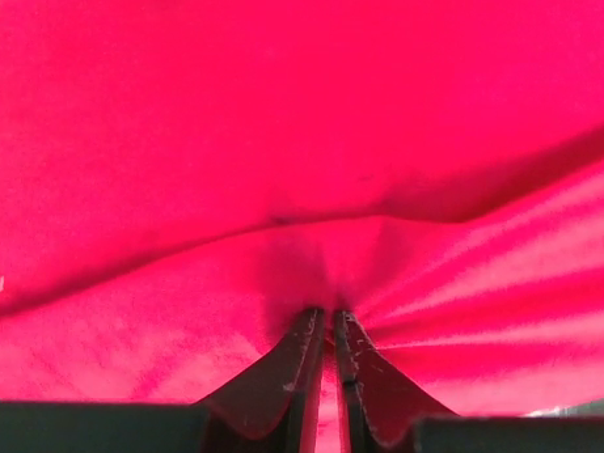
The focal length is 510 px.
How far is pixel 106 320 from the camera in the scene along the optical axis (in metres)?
0.147

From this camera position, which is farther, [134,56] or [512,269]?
[512,269]

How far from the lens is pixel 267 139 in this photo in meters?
0.126

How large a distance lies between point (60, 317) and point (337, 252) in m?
0.080

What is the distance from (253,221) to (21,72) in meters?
0.062

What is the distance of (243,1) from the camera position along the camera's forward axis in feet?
0.364

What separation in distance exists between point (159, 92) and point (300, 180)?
0.039 metres

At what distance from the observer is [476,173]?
129 mm

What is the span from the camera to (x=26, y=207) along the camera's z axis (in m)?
0.133

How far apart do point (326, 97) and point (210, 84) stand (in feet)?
0.088

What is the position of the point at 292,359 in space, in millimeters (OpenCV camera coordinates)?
(-2, 27, 101)

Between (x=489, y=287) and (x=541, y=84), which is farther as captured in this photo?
(x=489, y=287)

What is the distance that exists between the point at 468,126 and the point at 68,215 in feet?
0.339

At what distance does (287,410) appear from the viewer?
0.080 meters

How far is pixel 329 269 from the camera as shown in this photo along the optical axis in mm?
142

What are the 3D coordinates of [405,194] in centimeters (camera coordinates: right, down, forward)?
(2.7, -0.8, 13.2)

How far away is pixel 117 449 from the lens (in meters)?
0.032

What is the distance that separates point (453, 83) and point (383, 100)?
0.055 ft

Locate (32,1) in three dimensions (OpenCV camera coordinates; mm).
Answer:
(-55, -46, 110)

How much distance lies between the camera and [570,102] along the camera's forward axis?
11.9 cm

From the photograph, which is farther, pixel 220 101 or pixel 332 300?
pixel 332 300
